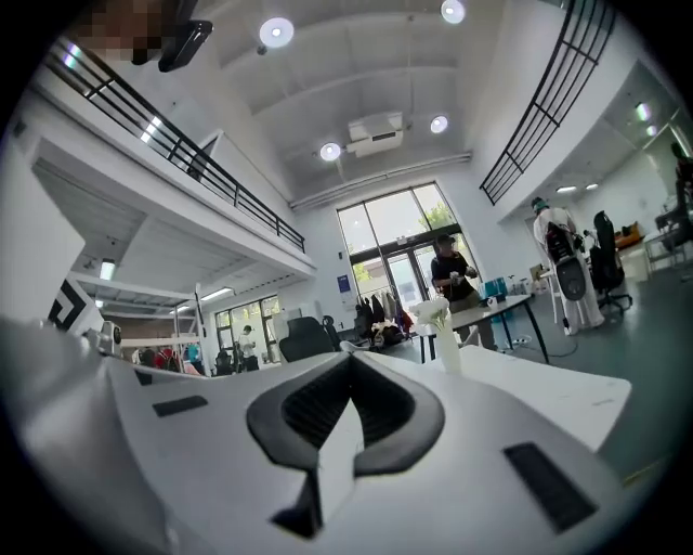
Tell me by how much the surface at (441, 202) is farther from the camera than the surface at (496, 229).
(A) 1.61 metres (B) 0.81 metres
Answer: (B) 0.81 metres
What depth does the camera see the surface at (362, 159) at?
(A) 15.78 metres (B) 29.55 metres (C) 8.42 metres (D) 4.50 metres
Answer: (D) 4.50 metres
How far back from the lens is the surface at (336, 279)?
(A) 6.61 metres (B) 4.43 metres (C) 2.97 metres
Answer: (B) 4.43 metres
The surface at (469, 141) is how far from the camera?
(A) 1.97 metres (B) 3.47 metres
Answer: (B) 3.47 metres
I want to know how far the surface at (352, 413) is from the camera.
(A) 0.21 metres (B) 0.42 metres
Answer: (B) 0.42 metres
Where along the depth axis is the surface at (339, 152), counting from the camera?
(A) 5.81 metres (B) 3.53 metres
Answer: (B) 3.53 metres
